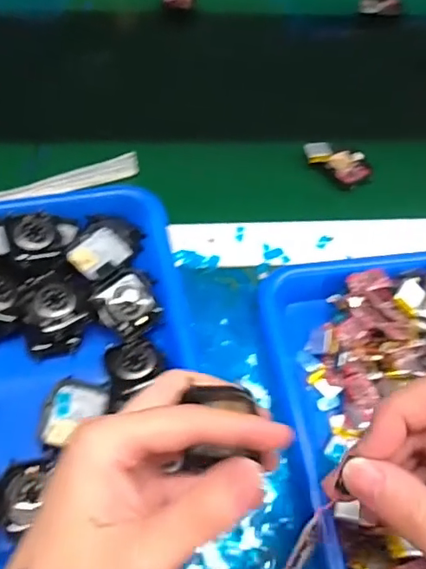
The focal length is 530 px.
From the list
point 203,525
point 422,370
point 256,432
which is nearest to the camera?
point 203,525

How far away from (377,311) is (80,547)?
24.5cm

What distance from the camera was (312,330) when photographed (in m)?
0.384

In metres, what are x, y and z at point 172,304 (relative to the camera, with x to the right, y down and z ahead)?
(-0.028, 0.013, 0.363)

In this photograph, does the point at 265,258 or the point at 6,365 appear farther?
the point at 265,258

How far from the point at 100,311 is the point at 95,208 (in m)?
0.089

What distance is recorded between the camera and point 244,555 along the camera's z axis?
1.020ft

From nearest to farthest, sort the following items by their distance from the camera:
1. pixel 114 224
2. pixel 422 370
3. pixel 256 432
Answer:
pixel 256 432, pixel 422 370, pixel 114 224

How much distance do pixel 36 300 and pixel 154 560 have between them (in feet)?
0.643

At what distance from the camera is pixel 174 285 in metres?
0.370

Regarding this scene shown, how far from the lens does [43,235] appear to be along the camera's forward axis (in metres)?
0.367

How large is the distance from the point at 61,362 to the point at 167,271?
9.5 cm

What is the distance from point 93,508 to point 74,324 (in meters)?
0.160

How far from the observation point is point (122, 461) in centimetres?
21.6

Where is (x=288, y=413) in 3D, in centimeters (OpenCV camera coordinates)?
(4.7, 7.9, 33.4)

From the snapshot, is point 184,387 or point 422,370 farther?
point 422,370

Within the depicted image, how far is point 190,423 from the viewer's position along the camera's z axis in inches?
8.98

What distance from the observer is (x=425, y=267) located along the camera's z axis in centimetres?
39.2

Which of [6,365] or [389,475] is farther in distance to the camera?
[6,365]

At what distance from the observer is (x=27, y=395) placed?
347 millimetres

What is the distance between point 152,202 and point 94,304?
94mm

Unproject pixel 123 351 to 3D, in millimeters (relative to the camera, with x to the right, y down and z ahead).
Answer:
(-60, 44, 353)

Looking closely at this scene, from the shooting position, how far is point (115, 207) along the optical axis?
399mm
